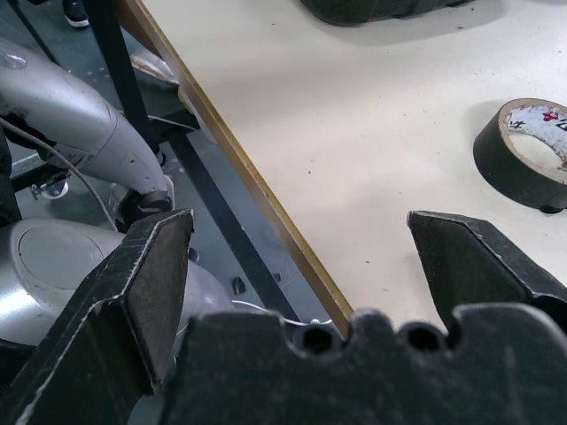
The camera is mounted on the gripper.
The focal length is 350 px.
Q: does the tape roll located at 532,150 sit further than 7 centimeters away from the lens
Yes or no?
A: Yes.
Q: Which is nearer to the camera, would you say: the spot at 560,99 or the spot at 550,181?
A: The spot at 550,181.
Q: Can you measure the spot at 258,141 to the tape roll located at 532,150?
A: 13.5 centimeters.
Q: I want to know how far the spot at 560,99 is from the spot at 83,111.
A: 42.2 centimeters.
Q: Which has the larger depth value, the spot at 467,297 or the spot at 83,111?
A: The spot at 83,111.
